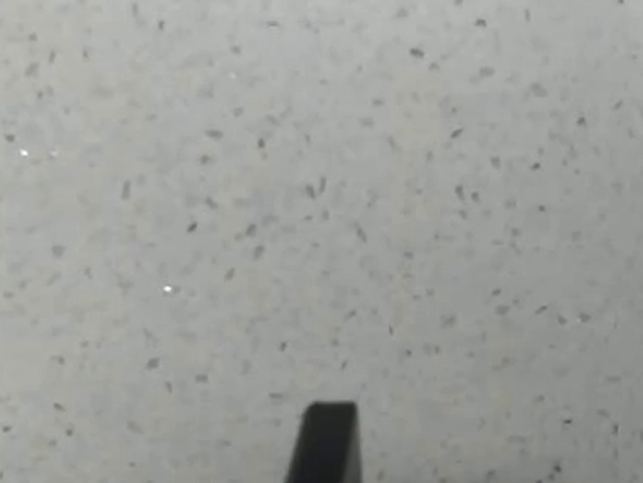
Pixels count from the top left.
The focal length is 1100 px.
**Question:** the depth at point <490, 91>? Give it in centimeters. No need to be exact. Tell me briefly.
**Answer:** Along the camera's viewing axis, point <490, 91> is 26 centimeters out.

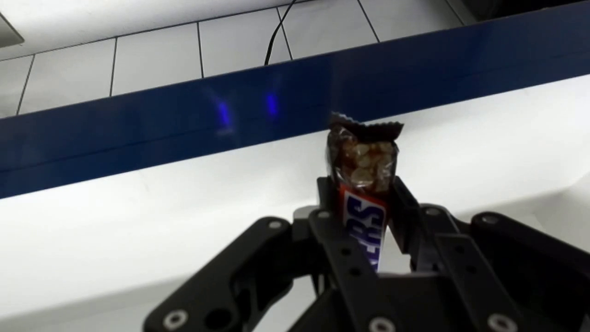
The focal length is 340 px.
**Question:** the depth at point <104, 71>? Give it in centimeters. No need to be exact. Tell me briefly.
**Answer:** Along the camera's viewing axis, point <104, 71> is 77 centimeters out.

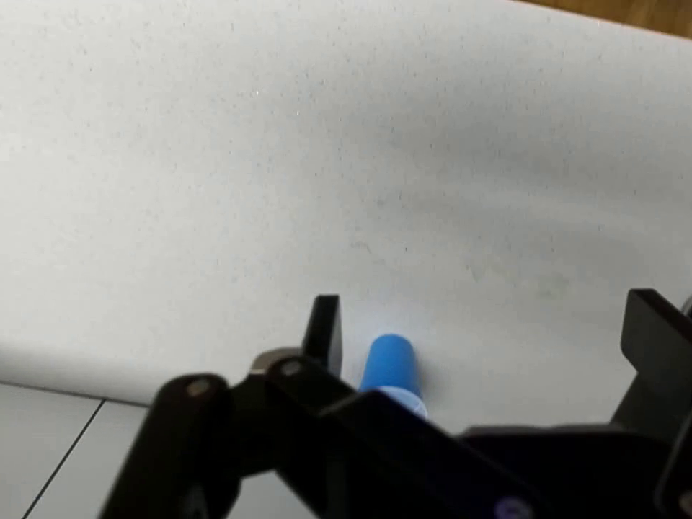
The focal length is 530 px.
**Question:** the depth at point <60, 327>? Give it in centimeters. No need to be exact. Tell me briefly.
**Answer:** Along the camera's viewing axis, point <60, 327> is 75 centimeters out.

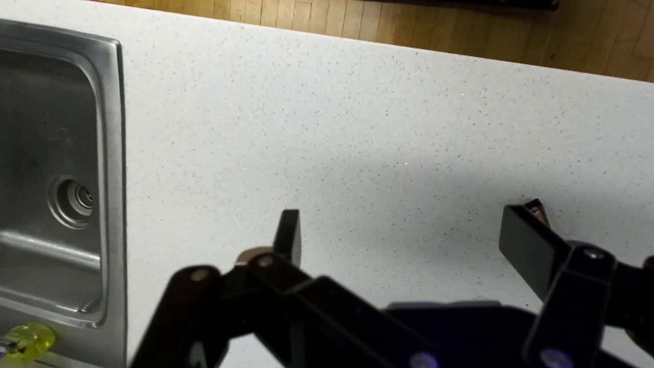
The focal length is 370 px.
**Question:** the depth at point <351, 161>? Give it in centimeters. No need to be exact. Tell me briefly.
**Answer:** Along the camera's viewing axis, point <351, 161> is 47 centimeters out.

